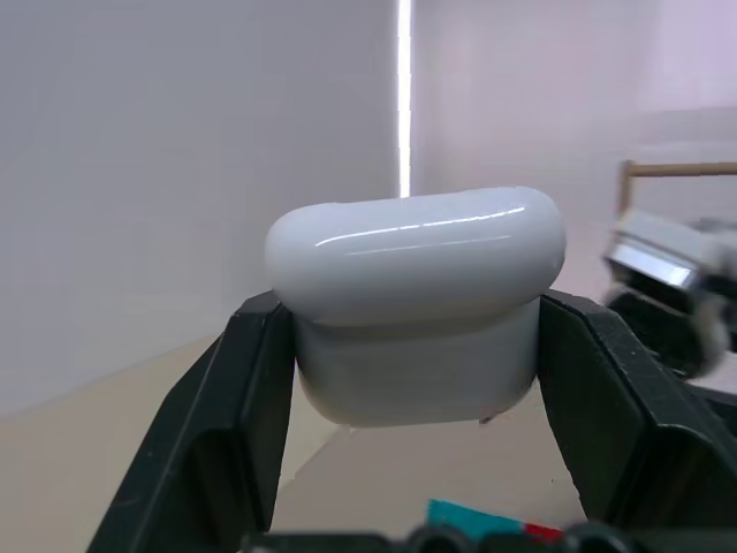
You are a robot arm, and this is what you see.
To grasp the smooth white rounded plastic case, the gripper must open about 0.04 metres.
